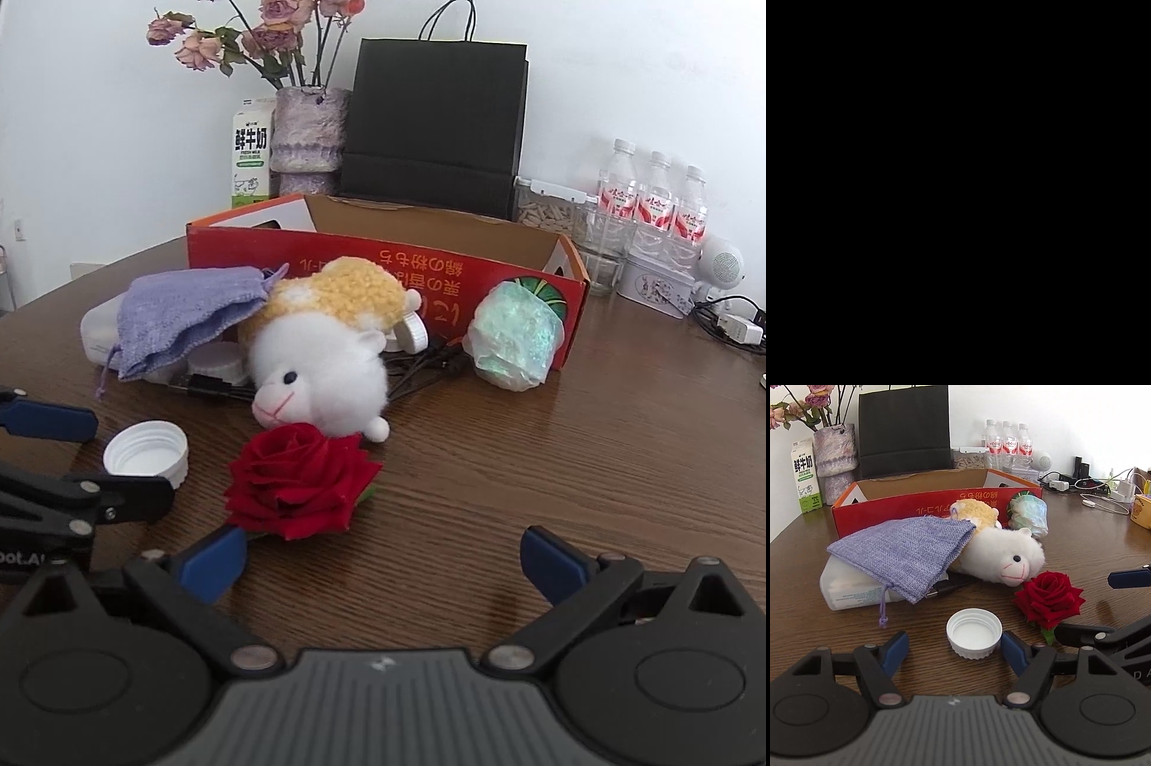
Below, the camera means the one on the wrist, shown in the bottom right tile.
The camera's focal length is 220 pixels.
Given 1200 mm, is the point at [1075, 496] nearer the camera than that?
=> Yes
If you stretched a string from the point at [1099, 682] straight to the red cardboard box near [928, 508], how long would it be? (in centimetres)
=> 28.7 cm
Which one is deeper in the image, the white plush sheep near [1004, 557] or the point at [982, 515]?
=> The point at [982, 515]
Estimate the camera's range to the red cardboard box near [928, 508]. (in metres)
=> 0.295 m
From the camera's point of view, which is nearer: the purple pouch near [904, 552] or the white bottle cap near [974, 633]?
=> The white bottle cap
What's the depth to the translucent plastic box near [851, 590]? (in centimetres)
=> 17.9 cm
